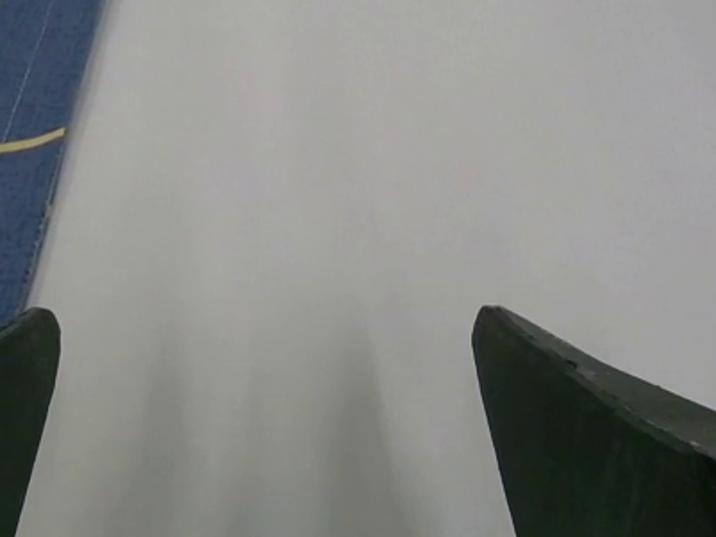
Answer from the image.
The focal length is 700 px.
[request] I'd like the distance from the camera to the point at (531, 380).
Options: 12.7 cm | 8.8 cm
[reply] 12.7 cm
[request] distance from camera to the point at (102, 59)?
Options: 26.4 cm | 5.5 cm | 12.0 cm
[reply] 26.4 cm
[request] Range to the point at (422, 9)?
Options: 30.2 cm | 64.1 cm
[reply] 30.2 cm
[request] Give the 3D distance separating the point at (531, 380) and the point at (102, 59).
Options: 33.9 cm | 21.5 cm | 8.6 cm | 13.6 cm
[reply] 21.5 cm
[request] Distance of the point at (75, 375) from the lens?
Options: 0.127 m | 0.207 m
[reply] 0.207 m
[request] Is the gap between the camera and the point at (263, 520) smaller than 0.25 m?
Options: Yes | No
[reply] Yes
